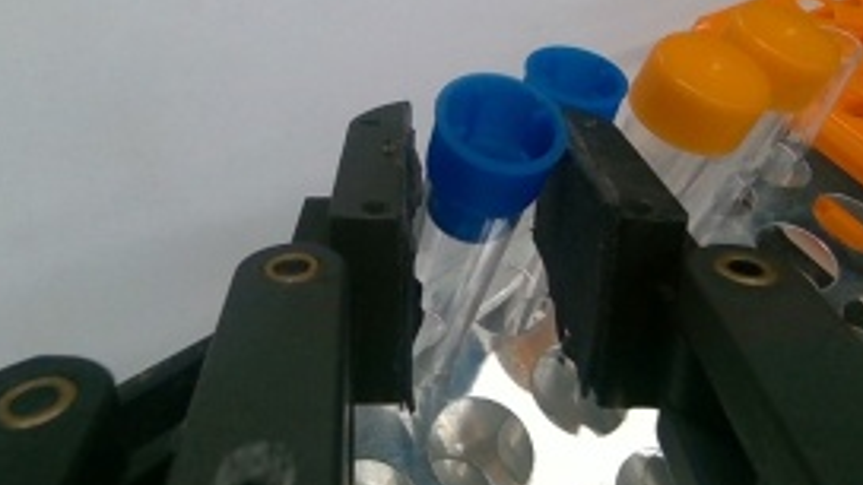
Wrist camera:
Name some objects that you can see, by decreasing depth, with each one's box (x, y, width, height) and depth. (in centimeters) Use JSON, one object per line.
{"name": "test tube with orange cap", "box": [688, 3, 175, 241], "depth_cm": 12.2}
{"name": "test tube with orange cap", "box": [622, 32, 149, 184], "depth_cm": 11.1}

